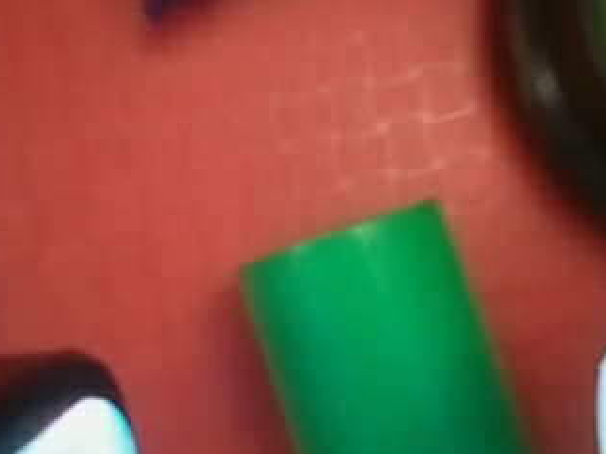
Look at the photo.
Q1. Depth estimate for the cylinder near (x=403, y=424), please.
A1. about 93 millimetres

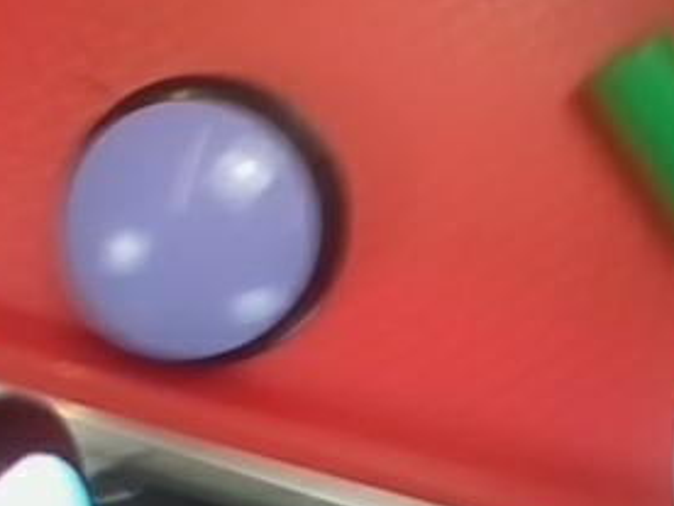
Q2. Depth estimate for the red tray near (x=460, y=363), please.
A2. about 277 millimetres

